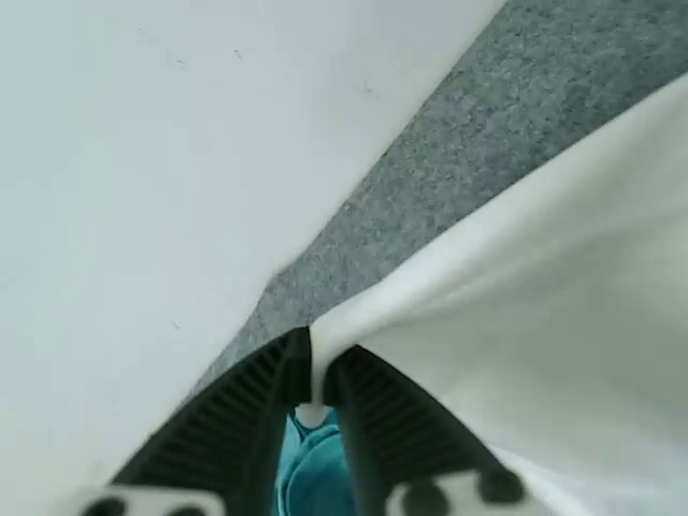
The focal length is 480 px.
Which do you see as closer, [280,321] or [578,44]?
[578,44]

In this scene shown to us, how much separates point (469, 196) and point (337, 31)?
0.419 feet

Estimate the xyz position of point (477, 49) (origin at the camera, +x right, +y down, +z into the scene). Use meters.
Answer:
(0.093, -0.143, 0.332)

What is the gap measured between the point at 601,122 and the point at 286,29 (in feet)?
0.593

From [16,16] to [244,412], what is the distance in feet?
0.720

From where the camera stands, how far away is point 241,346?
41.1cm

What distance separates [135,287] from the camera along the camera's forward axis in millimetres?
336

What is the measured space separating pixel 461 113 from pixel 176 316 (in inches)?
10.03

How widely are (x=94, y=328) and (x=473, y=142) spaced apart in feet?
0.948

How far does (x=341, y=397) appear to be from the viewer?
0.107m

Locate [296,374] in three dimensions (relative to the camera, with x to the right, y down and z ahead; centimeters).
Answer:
(-1.1, 2.8, 11.8)

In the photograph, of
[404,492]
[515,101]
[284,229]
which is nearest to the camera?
[404,492]

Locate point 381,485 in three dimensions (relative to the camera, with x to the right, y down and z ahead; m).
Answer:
(0.006, 0.037, 0.080)

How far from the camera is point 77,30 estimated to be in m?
0.227

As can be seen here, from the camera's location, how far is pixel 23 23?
0.708ft

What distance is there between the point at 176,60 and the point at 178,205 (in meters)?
0.091

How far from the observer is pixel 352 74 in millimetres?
311

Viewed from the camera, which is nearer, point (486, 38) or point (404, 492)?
point (404, 492)

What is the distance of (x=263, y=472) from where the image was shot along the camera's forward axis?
0.092m

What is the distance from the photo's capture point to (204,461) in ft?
0.278

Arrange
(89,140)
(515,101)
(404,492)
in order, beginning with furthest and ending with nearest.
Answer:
1. (515,101)
2. (89,140)
3. (404,492)

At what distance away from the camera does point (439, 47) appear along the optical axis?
32.9 centimetres

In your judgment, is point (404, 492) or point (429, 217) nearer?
point (404, 492)
